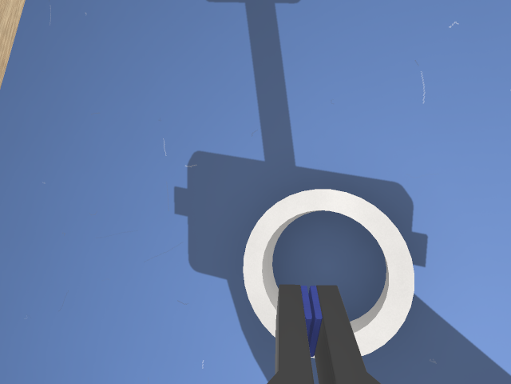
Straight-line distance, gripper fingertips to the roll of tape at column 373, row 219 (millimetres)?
81 millimeters
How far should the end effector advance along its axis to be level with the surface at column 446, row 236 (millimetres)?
66 millimeters
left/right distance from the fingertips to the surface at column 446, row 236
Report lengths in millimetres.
right by 96 millimeters
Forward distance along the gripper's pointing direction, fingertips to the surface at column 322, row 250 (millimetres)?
79 millimeters
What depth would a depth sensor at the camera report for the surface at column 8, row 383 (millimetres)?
307 millimeters
